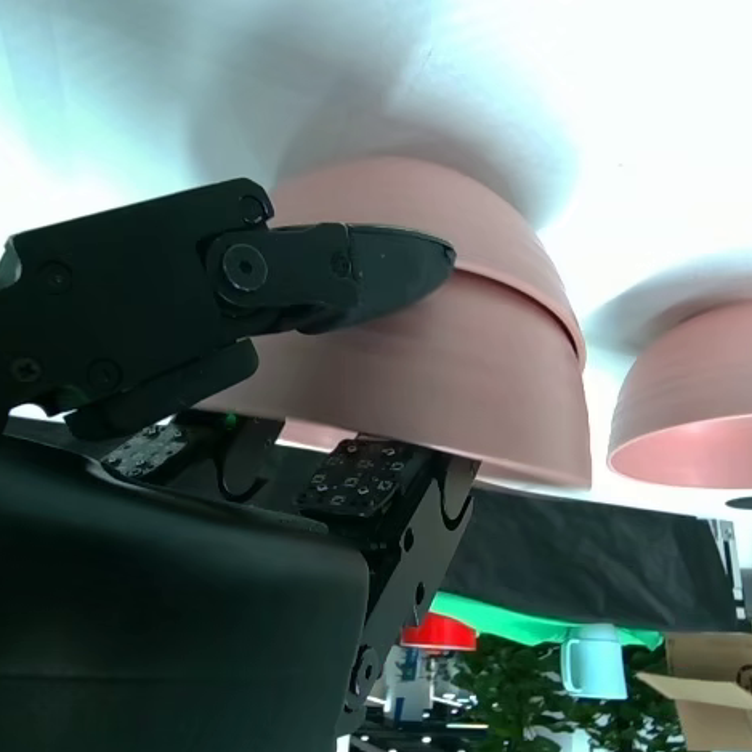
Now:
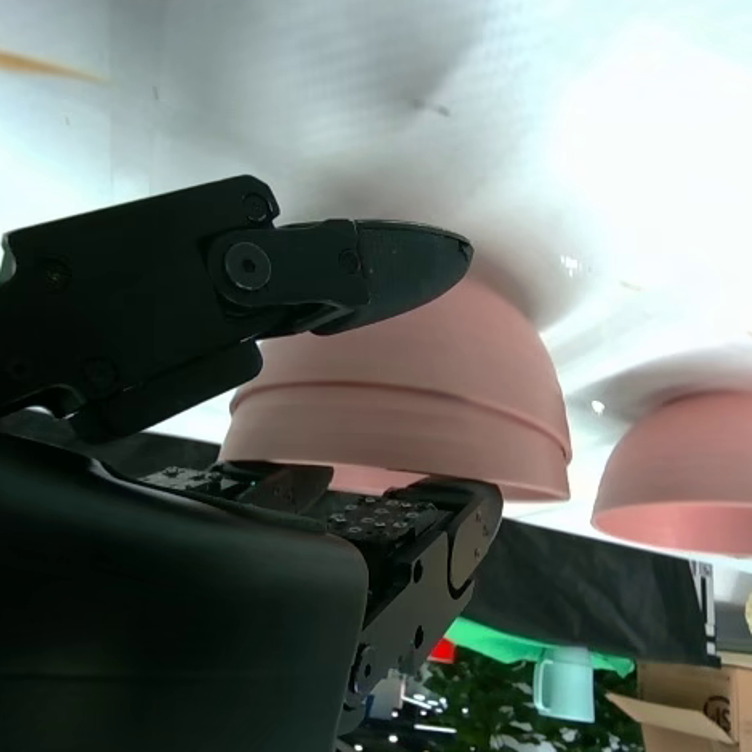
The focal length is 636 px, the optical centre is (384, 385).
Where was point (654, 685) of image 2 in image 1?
[685, 660]
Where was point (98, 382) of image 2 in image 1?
on the gripper
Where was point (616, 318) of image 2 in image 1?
[613, 219]
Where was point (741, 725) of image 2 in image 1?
out of view
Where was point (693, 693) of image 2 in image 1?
[725, 664]
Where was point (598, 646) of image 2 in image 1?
[625, 621]
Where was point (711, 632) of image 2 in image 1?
[739, 596]
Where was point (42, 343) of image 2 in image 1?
on the gripper
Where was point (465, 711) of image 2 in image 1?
[496, 704]
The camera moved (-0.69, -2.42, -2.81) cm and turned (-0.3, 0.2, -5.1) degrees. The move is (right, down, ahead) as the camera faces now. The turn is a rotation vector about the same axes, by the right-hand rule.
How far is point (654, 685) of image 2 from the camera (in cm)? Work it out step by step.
Same point in image 1: (685, 660)
Lens distortion: small
With the camera's turn undone = (685, 660) rotated by (0.3, -0.2, 5.1) degrees = (656, 681)
Shift in y = 681 − 685 = -4 px, too small to triangulate
Depth by eye ≈ 173.3 cm
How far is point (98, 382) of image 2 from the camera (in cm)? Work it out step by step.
Same point in image 1: it moves with the camera, so can't triangulate
Depth by eye ≈ 7.8 cm
